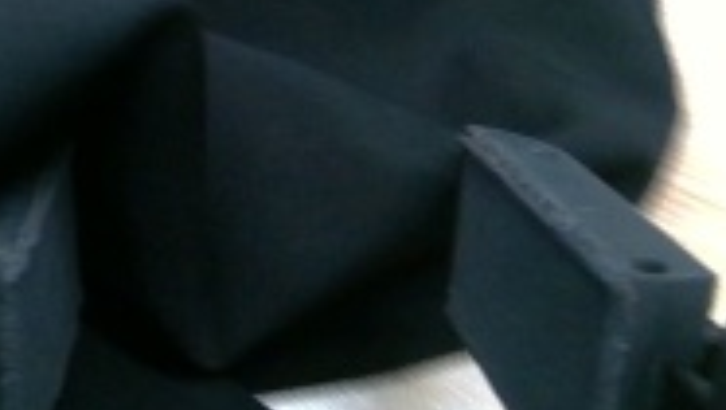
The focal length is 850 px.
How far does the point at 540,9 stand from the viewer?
171mm

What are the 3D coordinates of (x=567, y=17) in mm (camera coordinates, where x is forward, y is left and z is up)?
(171, -38, 36)

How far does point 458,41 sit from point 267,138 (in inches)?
2.04

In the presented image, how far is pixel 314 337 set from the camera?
11.7cm

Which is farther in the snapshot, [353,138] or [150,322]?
[353,138]

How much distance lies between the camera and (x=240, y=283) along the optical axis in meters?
0.114

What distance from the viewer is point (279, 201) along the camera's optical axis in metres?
0.124

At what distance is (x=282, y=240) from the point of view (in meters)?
0.120

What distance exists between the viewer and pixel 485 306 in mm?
98

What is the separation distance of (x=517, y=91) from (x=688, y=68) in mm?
37

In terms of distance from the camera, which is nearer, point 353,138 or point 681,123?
point 353,138

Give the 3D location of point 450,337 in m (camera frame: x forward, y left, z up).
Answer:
(0.119, -0.011, -0.017)

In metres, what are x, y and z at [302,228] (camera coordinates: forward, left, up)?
(0.121, 0.009, -0.003)

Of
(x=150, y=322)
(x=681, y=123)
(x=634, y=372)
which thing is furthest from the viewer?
(x=681, y=123)

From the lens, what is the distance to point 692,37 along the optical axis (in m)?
0.176

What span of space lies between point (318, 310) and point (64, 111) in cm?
4.7

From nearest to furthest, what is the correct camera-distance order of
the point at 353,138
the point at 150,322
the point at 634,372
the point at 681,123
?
the point at 634,372 < the point at 150,322 < the point at 353,138 < the point at 681,123

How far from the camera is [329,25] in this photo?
0.162m

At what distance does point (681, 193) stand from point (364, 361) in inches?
2.75

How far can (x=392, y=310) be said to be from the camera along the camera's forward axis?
4.80 inches

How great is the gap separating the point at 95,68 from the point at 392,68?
0.085m

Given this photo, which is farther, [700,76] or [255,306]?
[700,76]

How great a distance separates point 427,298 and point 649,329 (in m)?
0.049
